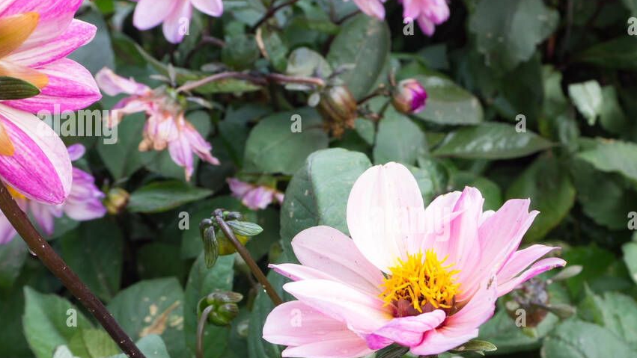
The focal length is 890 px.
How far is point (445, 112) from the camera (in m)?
0.414
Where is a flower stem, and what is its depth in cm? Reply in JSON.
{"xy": [52, 255], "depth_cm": 22.3}
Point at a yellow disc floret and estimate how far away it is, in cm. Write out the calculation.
Location: (420, 283)
Edges: (379, 286), (456, 282)
Apparent size = sqrt((456 - 379)**2 + (286 - 282)**2) = 77 px
Physical size ~ 2.1 cm
Distance from the camera = focal length * physical size / apparent size = 890 * 2.1 / 77 = 24.3 cm
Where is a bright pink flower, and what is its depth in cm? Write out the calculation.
Location: (403, 271)
Edges: (266, 321), (531, 221)
Apparent size = sqrt((531 - 266)**2 + (321 - 221)**2) = 283 px
Physical size ~ 7.6 cm
Distance from the camera = focal length * physical size / apparent size = 890 * 7.6 / 283 = 23.9 cm
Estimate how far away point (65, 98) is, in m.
0.229
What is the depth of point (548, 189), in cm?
44.6
